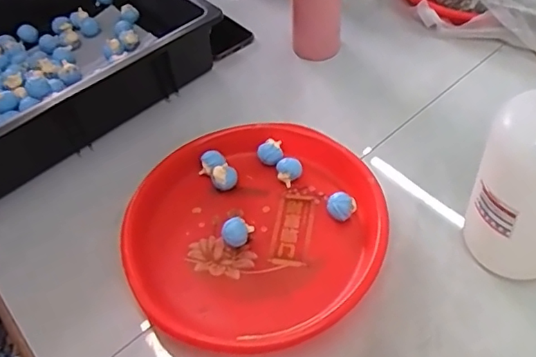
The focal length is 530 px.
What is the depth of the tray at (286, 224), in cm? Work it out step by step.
Edge pixels: (119, 238), (388, 238)
Actual span ≈ 27.2 cm
Span in the image = 388 - 119 = 269 px
Depth = focal length * actual span / span in the image = 530 * 27.2 / 269 = 53.6 cm
